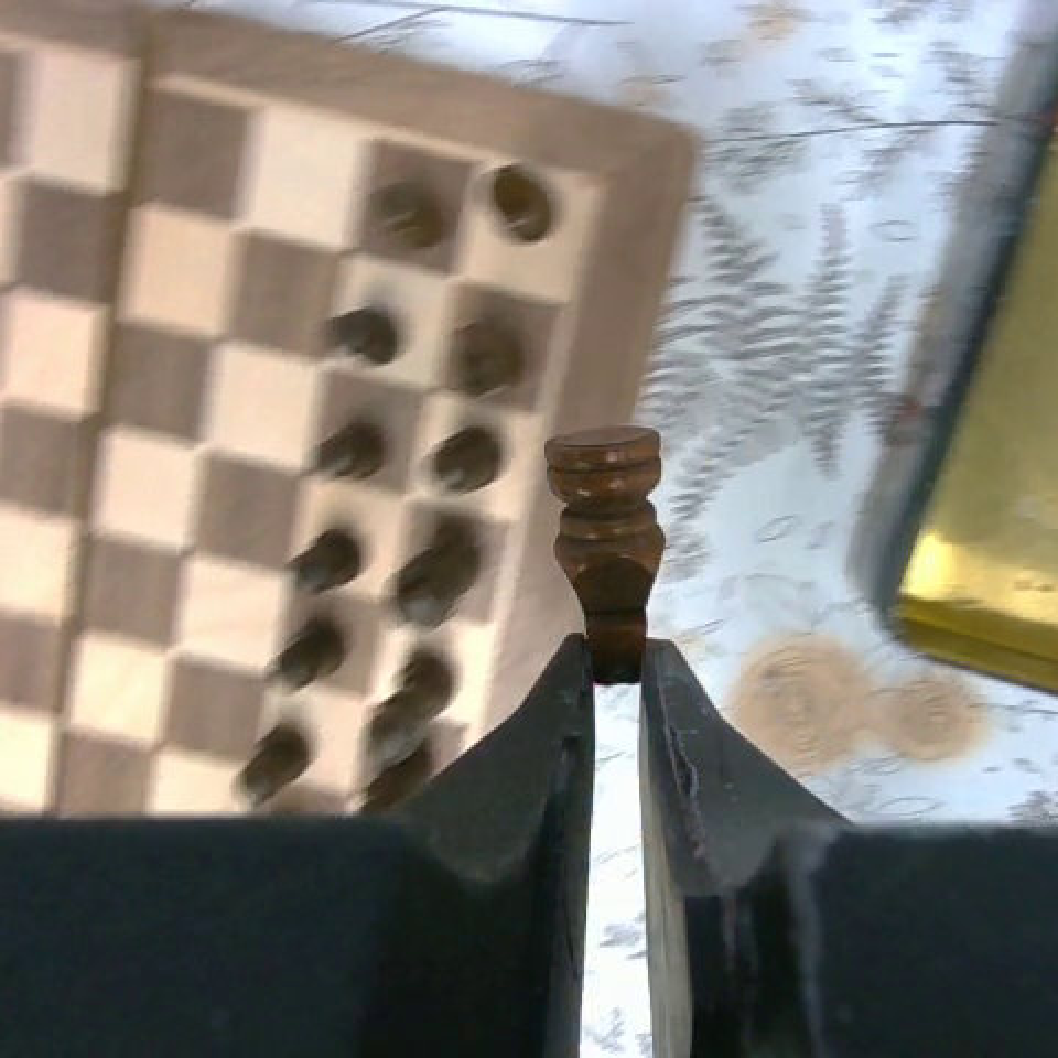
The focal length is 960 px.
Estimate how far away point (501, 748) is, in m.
0.096
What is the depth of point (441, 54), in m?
0.268
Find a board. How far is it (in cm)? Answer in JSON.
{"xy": [113, 241], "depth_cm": 25.5}
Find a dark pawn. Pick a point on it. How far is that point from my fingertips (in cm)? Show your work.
Where the fingertips would meet: pixel (621, 657), depth: about 14.9 cm
Dark pawn: pixel (463, 461), depth: about 25.5 cm
Forward = object depth - fingertip depth = 25.5 - 14.9 = 10.6 cm
Right of the fingertips: about -4.3 cm
Down from the fingertips: about -3.9 cm
Distance = sqrt(forward^2 + right^2 + down^2) = sqrt(10.6^2 + (-4.3)^2 + (-3.9)^2) = 12.1 cm
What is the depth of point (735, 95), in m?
0.266
